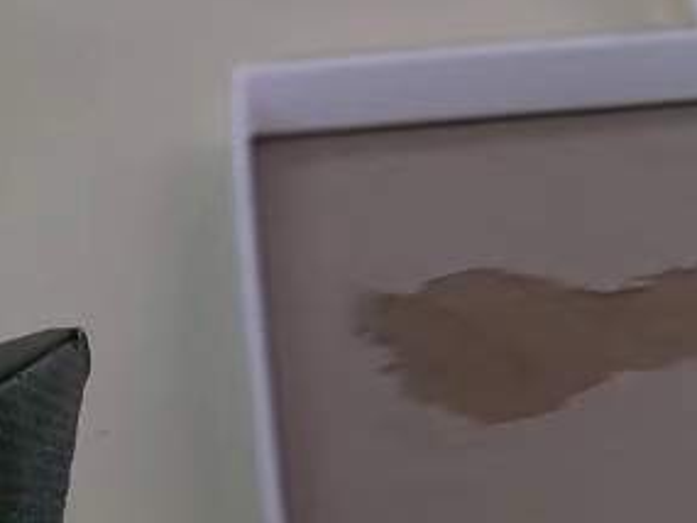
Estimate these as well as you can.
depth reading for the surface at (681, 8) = 0.216 m
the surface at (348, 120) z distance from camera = 0.196 m
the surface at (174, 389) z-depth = 0.169 m
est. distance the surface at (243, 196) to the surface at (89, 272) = 0.032 m
